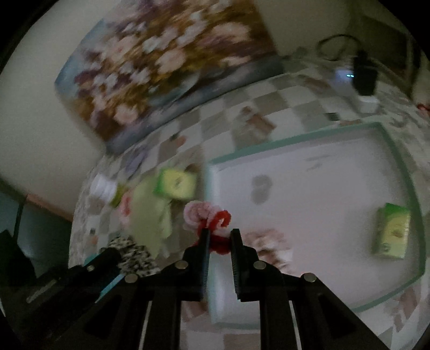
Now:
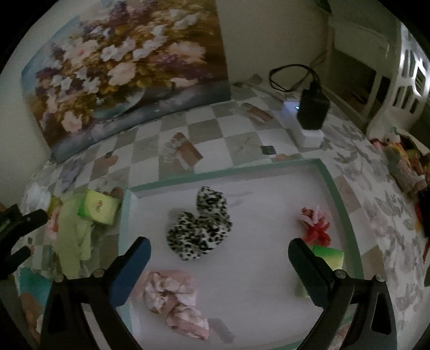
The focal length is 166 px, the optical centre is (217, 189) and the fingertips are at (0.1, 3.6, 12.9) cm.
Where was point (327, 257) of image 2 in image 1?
[397, 214]
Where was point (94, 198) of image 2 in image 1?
[170, 177]
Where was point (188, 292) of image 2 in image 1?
[284, 249]
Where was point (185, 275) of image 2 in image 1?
[278, 234]
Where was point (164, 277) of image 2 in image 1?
[260, 236]
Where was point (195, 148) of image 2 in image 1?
[266, 119]
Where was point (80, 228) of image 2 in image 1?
[157, 207]
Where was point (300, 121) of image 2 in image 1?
[356, 87]
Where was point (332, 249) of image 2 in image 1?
[400, 207]
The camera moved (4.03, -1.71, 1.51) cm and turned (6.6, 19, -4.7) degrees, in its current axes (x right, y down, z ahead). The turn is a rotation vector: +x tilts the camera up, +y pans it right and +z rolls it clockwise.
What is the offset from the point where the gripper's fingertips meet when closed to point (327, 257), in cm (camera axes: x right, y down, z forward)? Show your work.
Same point in image 1: (397, 214)
Lens distortion: too large to triangulate
Depth ≈ 14.9 cm
Right of the camera ≈ 12.7 cm
Down from the camera ≈ 7.8 cm
From the fingertips = (right, down, depth) - fingertips = (12.7, 7.8, 14.9) - (0.1, 3.6, 12.9) = (12.6, 4.2, 2.0) cm
Between the fingers? no
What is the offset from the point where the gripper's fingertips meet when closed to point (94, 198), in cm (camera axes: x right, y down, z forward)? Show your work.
Same point in image 1: (170, 177)
Lens distortion: too large to triangulate
Depth ≈ 20.9 cm
Right of the camera ≈ -19.6 cm
Down from the camera ≈ 1.5 cm
From the fingertips = (right, down, depth) - fingertips = (-19.6, 1.5, 20.9) - (0.1, 3.6, 12.9) = (-19.7, -2.1, 8.0) cm
Between the fingers? no
